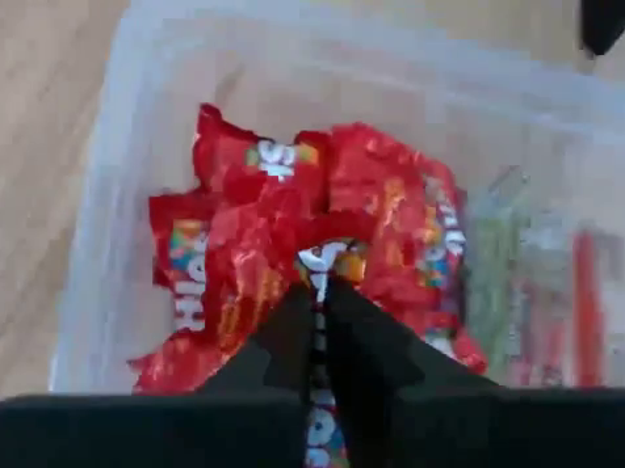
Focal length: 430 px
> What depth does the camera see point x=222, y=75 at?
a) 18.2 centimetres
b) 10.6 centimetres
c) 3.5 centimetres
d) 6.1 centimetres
a) 18.2 centimetres
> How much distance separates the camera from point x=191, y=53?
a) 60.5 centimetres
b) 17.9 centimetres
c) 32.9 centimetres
b) 17.9 centimetres
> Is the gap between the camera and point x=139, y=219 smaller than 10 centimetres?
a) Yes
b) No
b) No
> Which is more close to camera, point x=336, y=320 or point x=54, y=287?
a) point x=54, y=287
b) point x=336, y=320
b) point x=336, y=320
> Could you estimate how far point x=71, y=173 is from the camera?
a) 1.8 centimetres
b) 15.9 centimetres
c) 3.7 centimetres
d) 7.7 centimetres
b) 15.9 centimetres
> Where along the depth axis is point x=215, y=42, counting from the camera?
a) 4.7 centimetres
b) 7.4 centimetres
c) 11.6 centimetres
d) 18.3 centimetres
d) 18.3 centimetres
